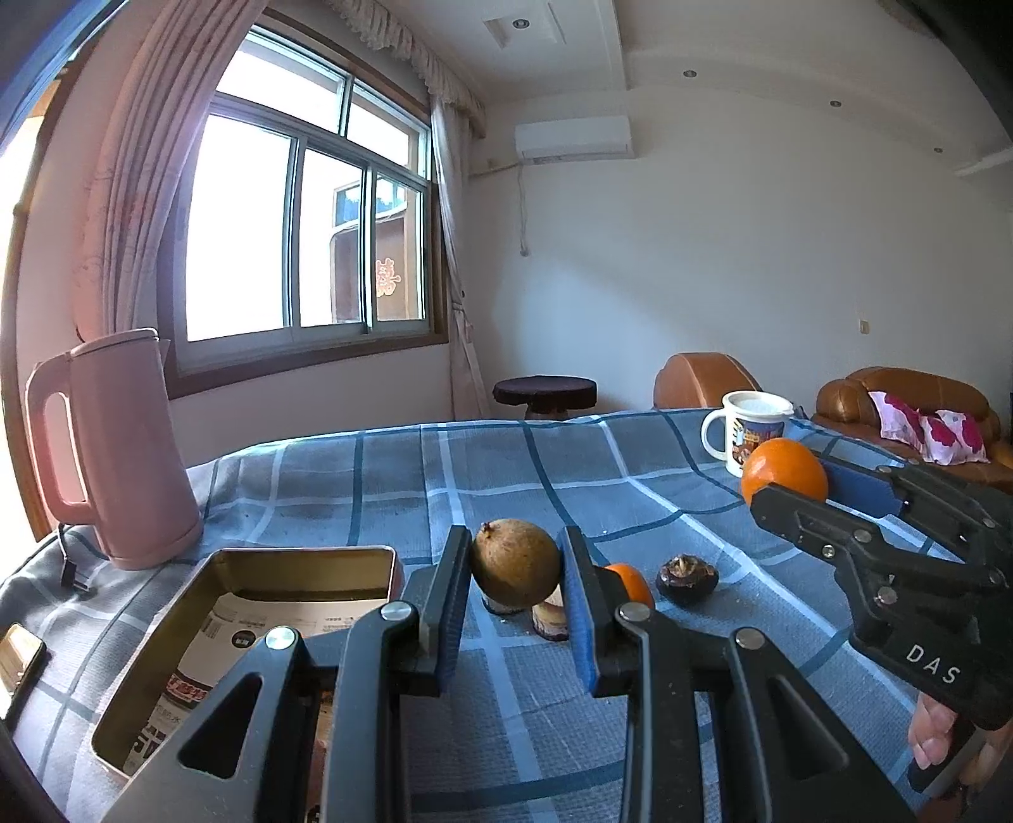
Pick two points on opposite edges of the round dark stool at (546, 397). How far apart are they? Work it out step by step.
Actual size ≈ 59.0 cm
Edge pixels: (494, 397), (596, 397)
Apparent size = 596 − 494 = 102 px
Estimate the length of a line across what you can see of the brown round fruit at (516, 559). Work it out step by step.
Actual size ≈ 2.5 cm
Edge pixels: (508, 606), (524, 521)
Apparent size = √((524 − 508)² + (606 − 521)²) = 86 px
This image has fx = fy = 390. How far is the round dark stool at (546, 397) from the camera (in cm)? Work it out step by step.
Depth = focal length × actual size / apparent size = 390 × 59.0 / 102 = 225.6 cm
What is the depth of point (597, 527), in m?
0.35
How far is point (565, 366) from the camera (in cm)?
264.7
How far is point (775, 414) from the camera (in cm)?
39.0
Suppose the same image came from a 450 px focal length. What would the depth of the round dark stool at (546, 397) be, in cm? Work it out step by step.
Depth = focal length × actual size / apparent size = 450 × 59.0 / 102 = 260.3 cm
